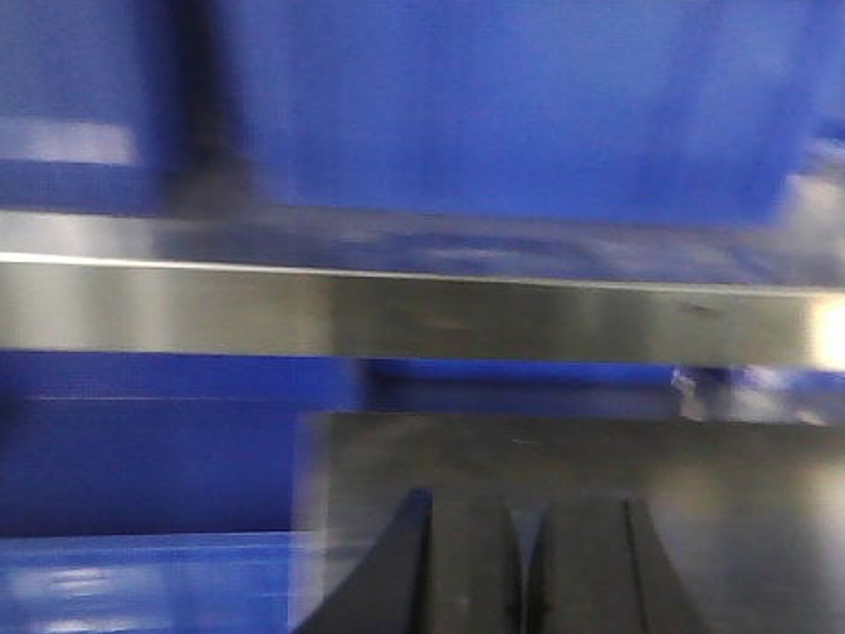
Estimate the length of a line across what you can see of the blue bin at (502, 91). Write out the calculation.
True size: about 28.9 cm
Edges: (235, 91), (829, 91)
Size in the image = 829 - 235 = 594 px
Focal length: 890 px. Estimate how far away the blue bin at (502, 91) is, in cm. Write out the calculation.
Distance = focal length * true size / size in the image = 890 * 28.9 / 594 = 43.3 cm
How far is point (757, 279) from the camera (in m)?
0.490
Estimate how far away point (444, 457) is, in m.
0.499
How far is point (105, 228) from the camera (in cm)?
42.4
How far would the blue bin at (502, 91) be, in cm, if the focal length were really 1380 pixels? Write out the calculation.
Distance = focal length * true size / size in the image = 1380 * 28.9 / 594 = 67.1 cm
